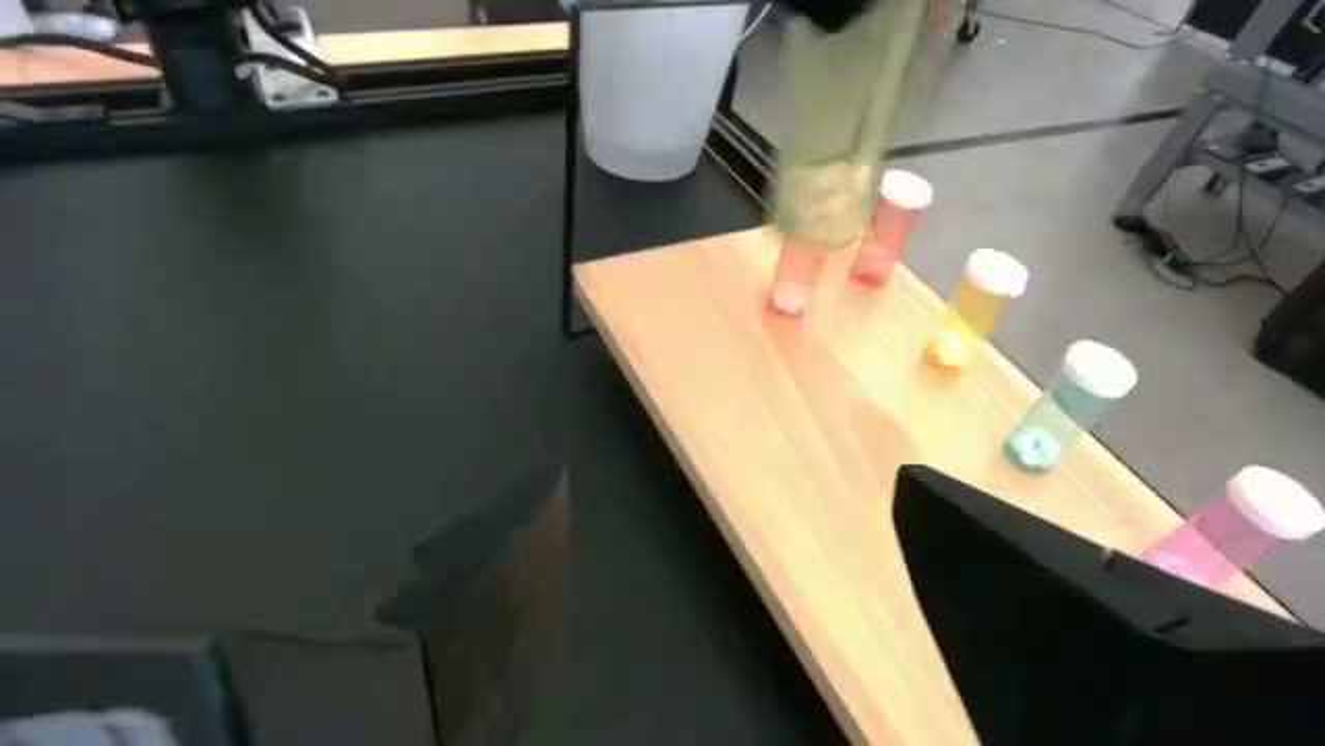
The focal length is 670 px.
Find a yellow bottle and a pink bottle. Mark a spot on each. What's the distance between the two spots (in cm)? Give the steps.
Yellow bottle: pixel (996, 276), depth ≈ 31.7 cm
Pink bottle: pixel (903, 187), depth ≈ 36.6 cm
Offset in the image plane ≈ 6.2 cm
Depth offset = 36.6 − 31.7 = 4.9 cm
Distance = √(offset in the image plane² + depth offset²) = √(6.2² + 4.9²) = 7.9 cm
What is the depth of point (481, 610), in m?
0.069
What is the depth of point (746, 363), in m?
0.337
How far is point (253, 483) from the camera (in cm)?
30.4
